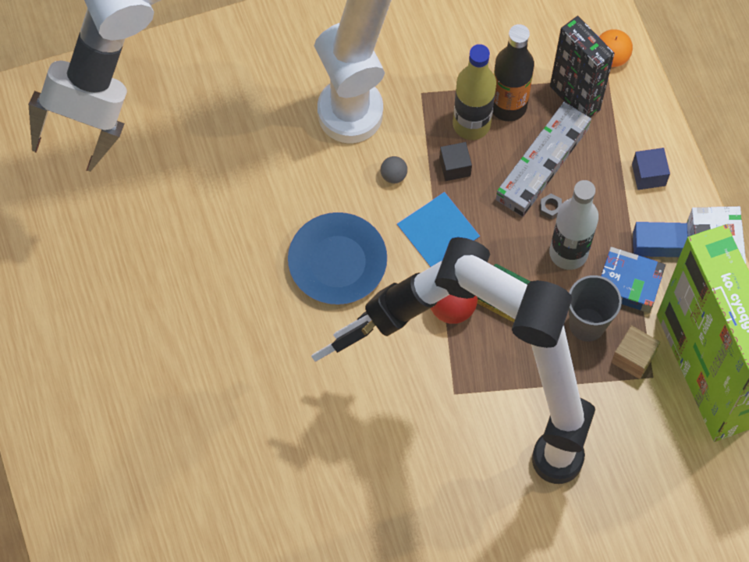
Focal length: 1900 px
Question: What's the camera's distance to point <118, 74>? Round it.
Answer: approx. 3.0 m

Question: Give me the direct distance from point <338, 253> to the bottle at <575, 228>. Round it.
Answer: approx. 0.4 m

Question: What distance is there between point <118, 74> and the plate at <337, 257>? Round it.
Answer: approx. 0.5 m

Question: If you measured straight from point <555, 457> to the box at <634, 278> with a ruler, what would you get? Round it.
Answer: approx. 0.3 m

Question: What's the depth to the box at <634, 278>? Round it.
Answer: approx. 2.9 m

Question: what depth is the bottle at <575, 228> at
Round it.
Answer: approx. 2.8 m

Question: At what distance from the camera does the plate at <337, 257> appear? Round it.
Answer: approx. 2.9 m

